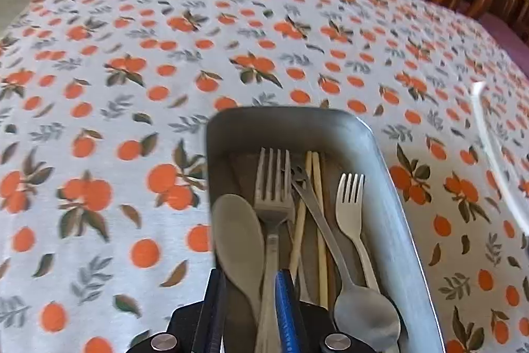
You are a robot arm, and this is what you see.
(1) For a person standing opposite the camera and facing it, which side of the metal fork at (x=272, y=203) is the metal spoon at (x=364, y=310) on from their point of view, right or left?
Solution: Left.
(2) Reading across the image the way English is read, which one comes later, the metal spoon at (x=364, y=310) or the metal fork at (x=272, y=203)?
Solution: The metal spoon.
